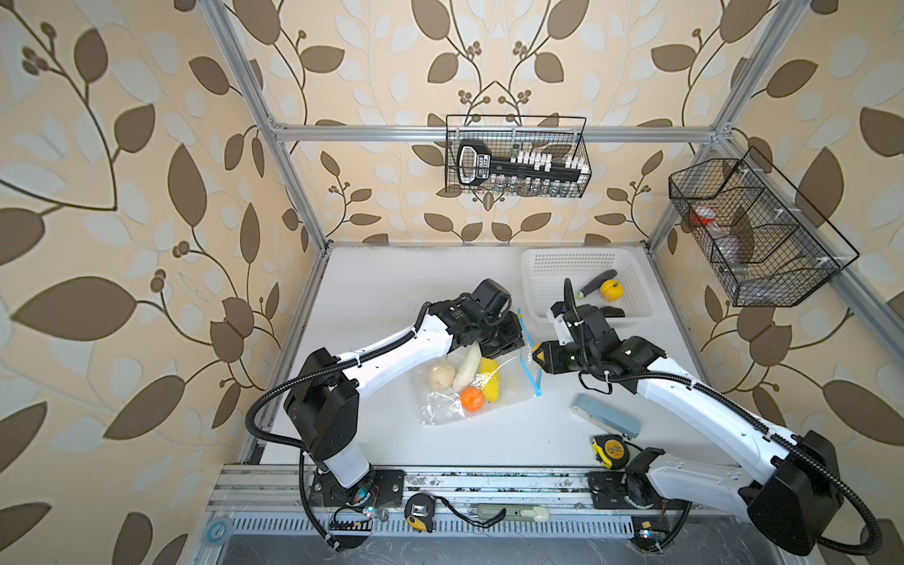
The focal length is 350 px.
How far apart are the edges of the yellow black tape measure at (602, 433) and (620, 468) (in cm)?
7.5
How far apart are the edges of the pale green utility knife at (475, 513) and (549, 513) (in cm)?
15.4
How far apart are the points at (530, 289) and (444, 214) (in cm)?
38.3
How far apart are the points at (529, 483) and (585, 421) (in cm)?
20.1
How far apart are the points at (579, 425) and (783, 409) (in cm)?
43.2
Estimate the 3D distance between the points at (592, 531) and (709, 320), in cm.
65.1
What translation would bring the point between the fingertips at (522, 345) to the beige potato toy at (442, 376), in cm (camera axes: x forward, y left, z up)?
7.3, 18.9, -9.2
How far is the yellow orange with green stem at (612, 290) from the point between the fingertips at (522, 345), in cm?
39.9
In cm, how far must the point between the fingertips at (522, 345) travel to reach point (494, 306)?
20.0
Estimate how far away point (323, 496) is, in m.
0.739
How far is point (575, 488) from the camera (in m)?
0.765
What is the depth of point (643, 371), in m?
0.532
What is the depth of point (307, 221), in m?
1.168
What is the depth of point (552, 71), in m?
0.828
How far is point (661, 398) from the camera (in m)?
0.518
